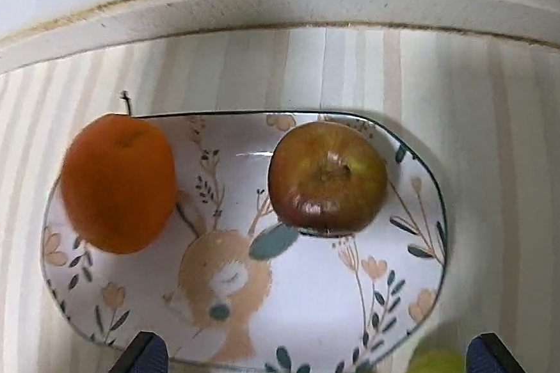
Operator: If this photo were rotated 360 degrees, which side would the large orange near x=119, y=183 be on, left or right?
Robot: Left
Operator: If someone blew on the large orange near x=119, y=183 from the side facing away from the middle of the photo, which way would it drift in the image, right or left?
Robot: Right
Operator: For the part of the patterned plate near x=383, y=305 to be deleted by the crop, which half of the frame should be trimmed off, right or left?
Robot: Right
